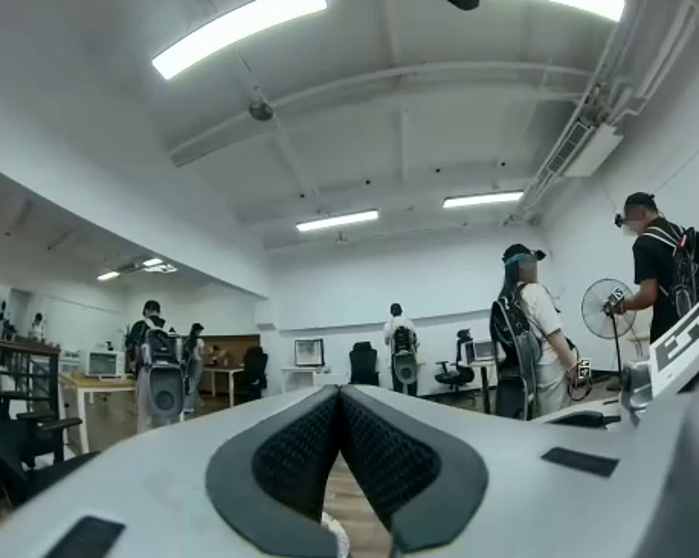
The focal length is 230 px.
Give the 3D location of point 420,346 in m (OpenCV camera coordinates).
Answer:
(1.210, 1.153, 3.767)

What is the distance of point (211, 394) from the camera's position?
412.2 cm

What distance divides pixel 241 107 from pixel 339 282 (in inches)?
124.22

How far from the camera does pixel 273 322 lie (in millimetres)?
4181

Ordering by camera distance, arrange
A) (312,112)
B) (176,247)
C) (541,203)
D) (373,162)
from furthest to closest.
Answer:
(541,203) → (373,162) → (176,247) → (312,112)

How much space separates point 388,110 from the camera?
2010 millimetres

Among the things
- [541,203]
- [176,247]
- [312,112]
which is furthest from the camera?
[541,203]

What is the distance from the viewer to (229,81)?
1.550 metres

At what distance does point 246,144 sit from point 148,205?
127.1 centimetres

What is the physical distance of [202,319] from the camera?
4553 mm

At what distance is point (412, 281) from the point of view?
4031 millimetres

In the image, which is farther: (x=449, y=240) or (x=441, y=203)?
(x=449, y=240)

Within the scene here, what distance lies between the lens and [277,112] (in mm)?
1966

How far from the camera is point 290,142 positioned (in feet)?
7.777

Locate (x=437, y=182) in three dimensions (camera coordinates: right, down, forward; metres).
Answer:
(1.269, -1.377, 3.052)

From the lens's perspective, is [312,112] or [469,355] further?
[469,355]

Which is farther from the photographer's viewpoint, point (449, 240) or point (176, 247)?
point (449, 240)

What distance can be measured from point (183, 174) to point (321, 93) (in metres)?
1.954

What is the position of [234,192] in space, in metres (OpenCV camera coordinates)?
(-1.725, -1.308, 3.077)

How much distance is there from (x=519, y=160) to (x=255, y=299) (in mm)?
5199

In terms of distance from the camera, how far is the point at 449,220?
3738 mm

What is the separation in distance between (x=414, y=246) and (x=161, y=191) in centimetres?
396.4

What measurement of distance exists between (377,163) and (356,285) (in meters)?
2.151
